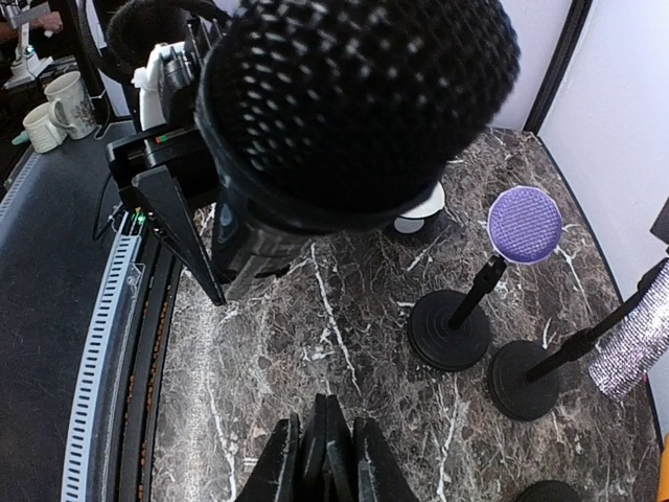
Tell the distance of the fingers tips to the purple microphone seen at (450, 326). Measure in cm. 36.5
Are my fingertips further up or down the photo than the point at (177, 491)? up
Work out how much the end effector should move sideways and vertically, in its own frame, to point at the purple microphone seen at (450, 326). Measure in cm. right: 15.4 / down: 17.8
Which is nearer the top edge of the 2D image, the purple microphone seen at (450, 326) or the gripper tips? the purple microphone seen at (450, 326)
